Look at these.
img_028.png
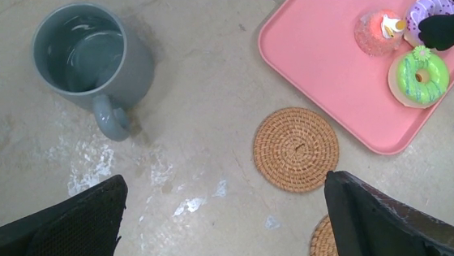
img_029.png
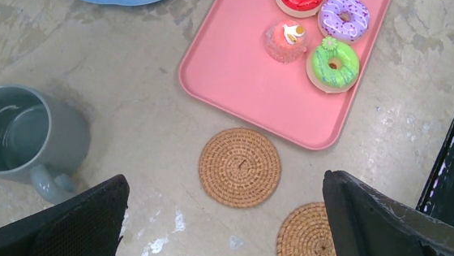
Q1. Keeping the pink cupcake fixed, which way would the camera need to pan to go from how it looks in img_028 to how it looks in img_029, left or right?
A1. right

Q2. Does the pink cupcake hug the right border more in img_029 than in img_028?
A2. no

